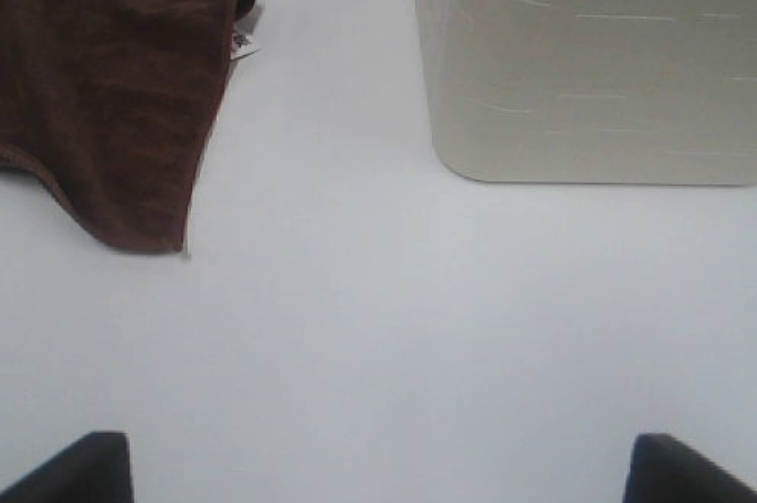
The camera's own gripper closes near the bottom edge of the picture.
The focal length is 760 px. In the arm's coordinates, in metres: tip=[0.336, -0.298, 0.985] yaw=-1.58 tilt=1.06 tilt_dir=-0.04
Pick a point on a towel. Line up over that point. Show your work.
Towel: pixel (70, 67)
Spot straight below the gripper: below the picture
Gap right in the picture ≈ -0.168 m
Gap up in the picture ≈ 0.345 m
Picture right, in the arm's axes = (cos(yaw), sin(yaw)) = (cos(-1.58), sin(-1.58)) = (-0.009, -1.000)
Picture up, in the arm's axes = (-sin(yaw), cos(yaw)) = (1.000, -0.009)
Move = gap right × picture right + gap up × picture up = -0.168 × (-0.009, -1.000) + 0.345 × (1.000, -0.009) = (0.347, 0.165) m
Goal = tip + move = (0.336, -0.298) + (0.347, 0.165) = (0.683, -0.133) m
Length of the move = √(0.347² + 0.165²) = 0.384 m
Lined up before moving (within 0.02 m)? 0.384 ≥ 0.02, so no
